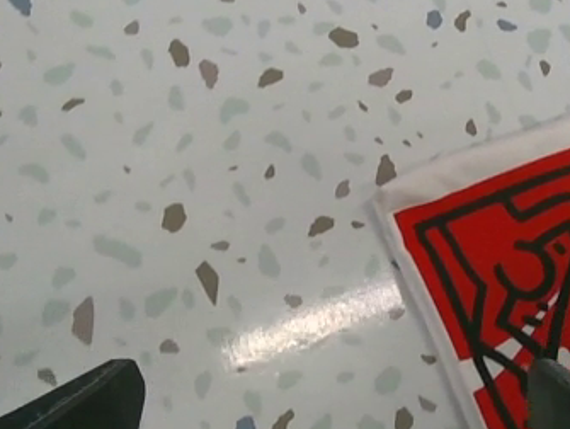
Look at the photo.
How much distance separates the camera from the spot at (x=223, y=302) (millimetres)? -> 408
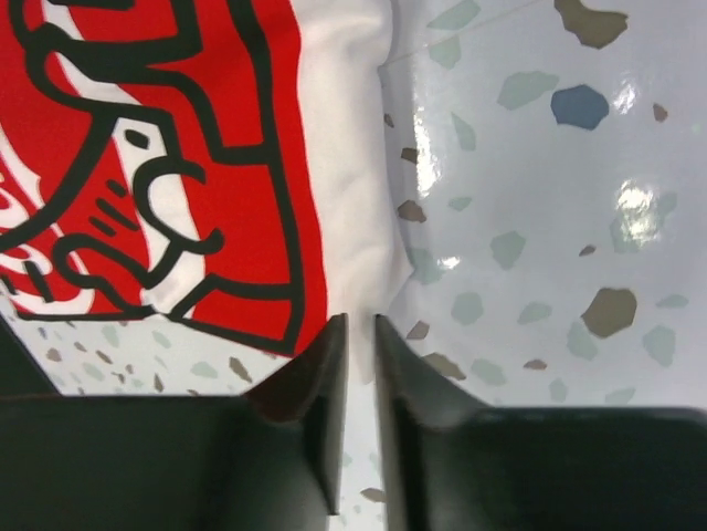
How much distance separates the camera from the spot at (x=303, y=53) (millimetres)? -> 125
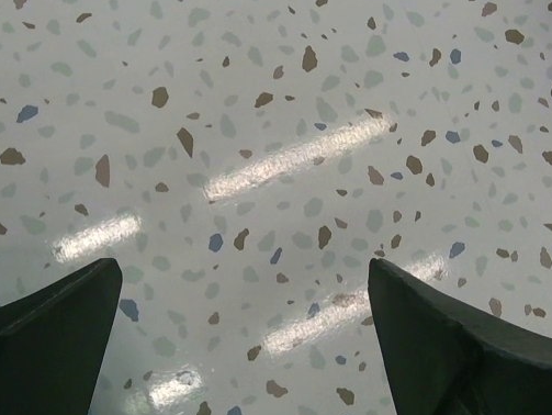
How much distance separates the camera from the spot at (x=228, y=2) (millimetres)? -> 384
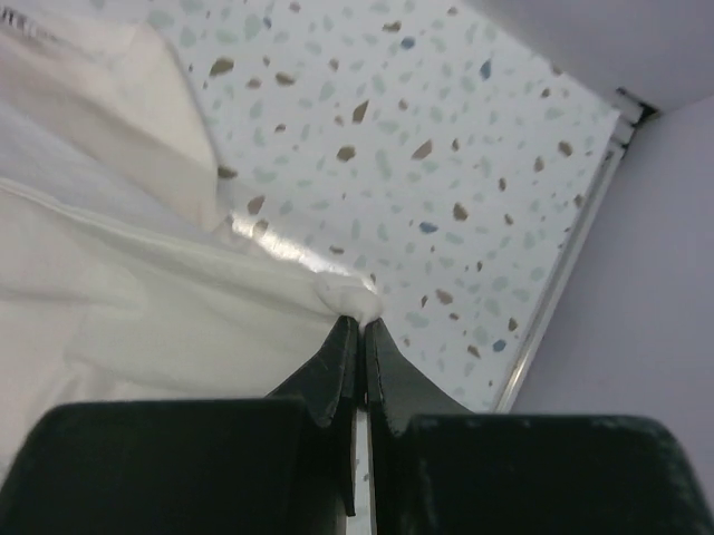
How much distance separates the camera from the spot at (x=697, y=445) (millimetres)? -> 311
